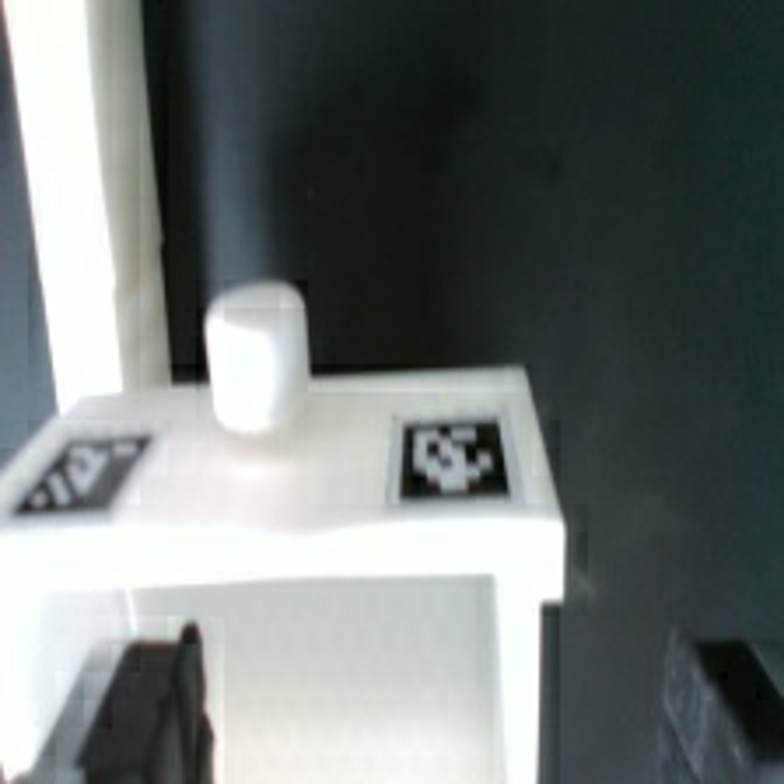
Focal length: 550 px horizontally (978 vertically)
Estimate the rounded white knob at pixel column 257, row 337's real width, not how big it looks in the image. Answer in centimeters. 1.8 centimeters
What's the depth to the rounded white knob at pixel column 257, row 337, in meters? 0.100 meters
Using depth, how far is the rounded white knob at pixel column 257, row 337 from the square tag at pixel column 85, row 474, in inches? 1.7 inches
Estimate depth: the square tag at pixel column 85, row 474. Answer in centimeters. 11.4 centimeters
